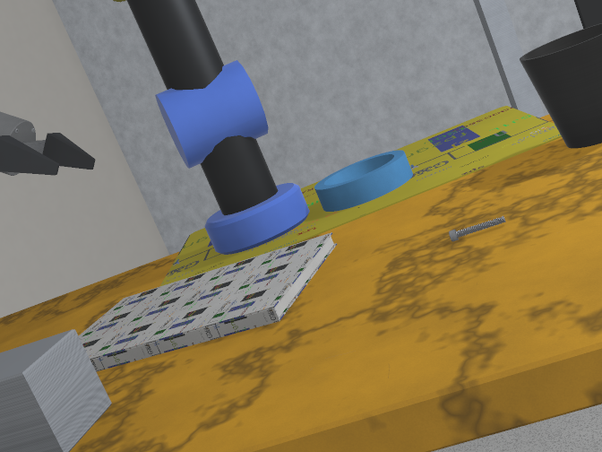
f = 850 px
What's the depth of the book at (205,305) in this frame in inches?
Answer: Maybe 25.9 in.
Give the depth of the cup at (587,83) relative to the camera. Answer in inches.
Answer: Around 26.2 in.
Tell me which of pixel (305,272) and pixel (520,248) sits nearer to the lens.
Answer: That would be pixel (520,248).
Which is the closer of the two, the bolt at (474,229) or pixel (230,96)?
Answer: Pretty sure it's the bolt at (474,229).
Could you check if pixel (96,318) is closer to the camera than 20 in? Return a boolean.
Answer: False
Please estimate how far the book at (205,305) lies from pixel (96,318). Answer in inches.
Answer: I get 8.1 in.
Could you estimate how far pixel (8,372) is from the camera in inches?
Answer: That's 19.9 in.
